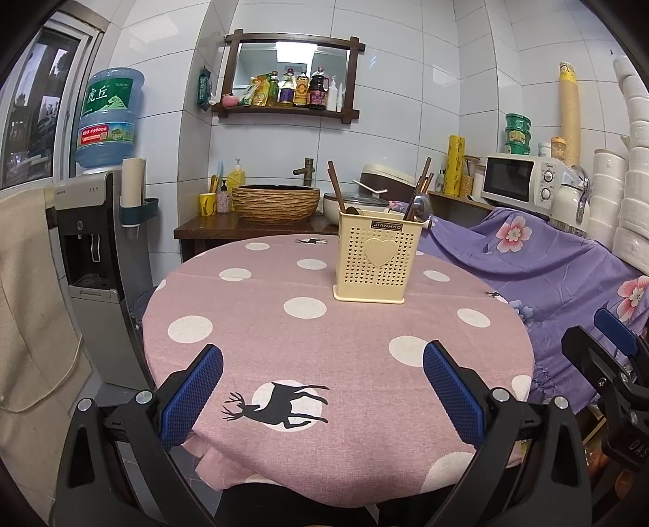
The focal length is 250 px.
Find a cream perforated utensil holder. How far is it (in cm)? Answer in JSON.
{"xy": [376, 256], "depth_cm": 40.9}
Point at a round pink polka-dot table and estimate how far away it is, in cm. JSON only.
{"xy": [284, 345], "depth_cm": 31.7}
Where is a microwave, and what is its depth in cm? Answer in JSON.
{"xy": [519, 178], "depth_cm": 77.6}
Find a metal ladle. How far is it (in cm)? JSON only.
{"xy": [422, 205], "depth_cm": 38.6}
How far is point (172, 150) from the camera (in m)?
0.757
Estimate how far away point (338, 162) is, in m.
1.262
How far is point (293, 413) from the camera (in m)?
0.217
